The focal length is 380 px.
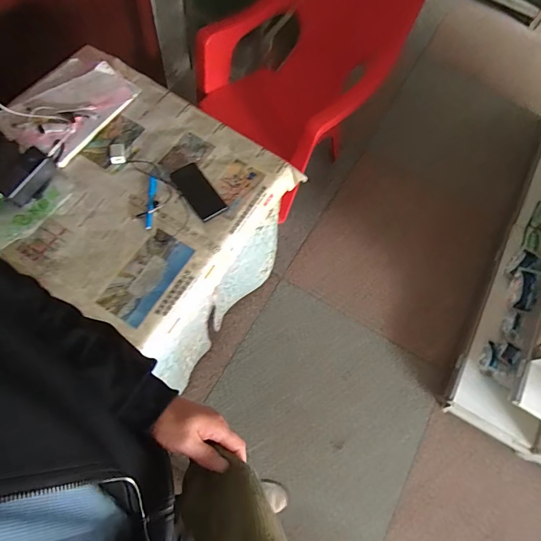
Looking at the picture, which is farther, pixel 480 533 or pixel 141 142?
pixel 480 533

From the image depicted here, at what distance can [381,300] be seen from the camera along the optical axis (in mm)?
1575

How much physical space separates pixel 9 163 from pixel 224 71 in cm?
94.9

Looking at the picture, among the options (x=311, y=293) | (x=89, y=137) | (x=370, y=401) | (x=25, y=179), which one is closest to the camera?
(x=25, y=179)

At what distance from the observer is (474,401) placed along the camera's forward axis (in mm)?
1321

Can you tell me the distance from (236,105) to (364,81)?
0.544m

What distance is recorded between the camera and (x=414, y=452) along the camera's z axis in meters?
1.378

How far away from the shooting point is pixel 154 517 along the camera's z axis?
41.0 centimetres

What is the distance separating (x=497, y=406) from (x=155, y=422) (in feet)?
4.238

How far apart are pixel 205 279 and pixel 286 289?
0.733 m

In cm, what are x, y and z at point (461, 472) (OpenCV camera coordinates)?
(69.5, 73.3, 137.2)

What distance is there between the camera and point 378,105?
203.1 cm

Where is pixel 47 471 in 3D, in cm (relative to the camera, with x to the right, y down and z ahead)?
(-14.4, 12.9, 24.4)

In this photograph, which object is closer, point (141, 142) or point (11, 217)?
point (11, 217)

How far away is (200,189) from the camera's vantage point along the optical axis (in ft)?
2.980

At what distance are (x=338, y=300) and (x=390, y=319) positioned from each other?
224mm

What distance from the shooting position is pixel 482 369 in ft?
4.516

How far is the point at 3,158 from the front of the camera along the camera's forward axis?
82.0cm

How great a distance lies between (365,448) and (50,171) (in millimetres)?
1317

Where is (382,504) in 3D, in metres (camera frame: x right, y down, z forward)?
(0.393, 0.820, 1.324)

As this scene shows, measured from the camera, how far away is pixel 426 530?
130.5cm

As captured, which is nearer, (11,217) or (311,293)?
(11,217)

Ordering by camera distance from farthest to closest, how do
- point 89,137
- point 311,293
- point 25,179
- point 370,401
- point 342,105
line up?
point 311,293, point 370,401, point 342,105, point 89,137, point 25,179
